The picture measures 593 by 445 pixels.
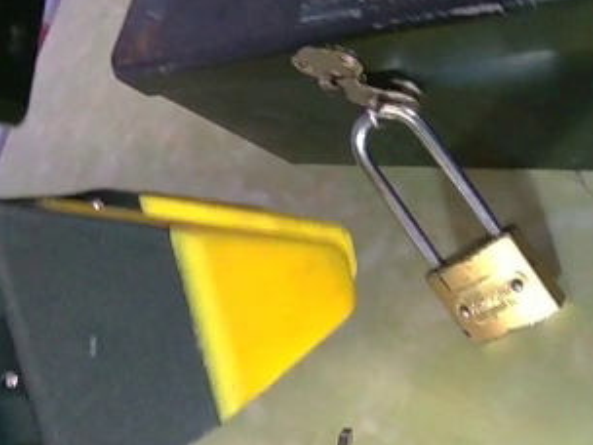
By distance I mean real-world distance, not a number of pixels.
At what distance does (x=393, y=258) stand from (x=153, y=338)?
0.146 m

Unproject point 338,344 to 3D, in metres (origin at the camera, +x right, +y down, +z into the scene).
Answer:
(0.015, 0.044, 0.270)

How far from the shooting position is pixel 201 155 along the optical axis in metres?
0.392

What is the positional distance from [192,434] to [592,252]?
0.129 m

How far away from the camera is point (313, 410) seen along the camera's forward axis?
26.9 cm

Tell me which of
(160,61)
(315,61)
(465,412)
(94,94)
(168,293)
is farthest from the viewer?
(94,94)

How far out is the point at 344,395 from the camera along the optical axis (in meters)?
0.260

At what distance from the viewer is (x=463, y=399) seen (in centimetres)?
22.3

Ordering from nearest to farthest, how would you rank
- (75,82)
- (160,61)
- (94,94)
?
(160,61) < (94,94) < (75,82)

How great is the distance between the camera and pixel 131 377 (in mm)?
133

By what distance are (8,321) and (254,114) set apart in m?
0.148

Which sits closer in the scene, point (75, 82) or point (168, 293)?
point (168, 293)

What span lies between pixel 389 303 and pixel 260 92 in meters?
0.082

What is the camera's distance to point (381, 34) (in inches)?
6.80

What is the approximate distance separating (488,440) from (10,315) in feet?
0.454

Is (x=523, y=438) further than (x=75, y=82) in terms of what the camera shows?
No

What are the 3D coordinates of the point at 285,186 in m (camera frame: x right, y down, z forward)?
(-0.004, -0.015, 0.329)

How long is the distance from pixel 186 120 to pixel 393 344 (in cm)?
21.2

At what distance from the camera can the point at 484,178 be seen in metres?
0.246

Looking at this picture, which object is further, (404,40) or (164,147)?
(164,147)

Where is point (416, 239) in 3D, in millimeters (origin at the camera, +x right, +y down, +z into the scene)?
(35, 5, 221)

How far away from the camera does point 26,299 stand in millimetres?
132

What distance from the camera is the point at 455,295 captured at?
21.3 centimetres
